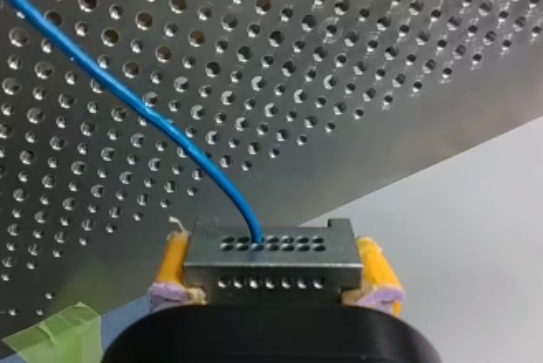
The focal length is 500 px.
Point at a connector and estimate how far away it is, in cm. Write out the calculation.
Location: (270, 252)
Opposite edges: (186, 261), (360, 261)
Span in pixels = 360 - 186 = 174 px
Real span ≈ 4.0 cm
Distance from the camera = focal length * real span / span in pixels = 500 * 4.0 / 174 = 11.5 cm
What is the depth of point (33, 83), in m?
0.270
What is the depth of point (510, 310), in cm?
50.6
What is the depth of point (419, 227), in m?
0.396
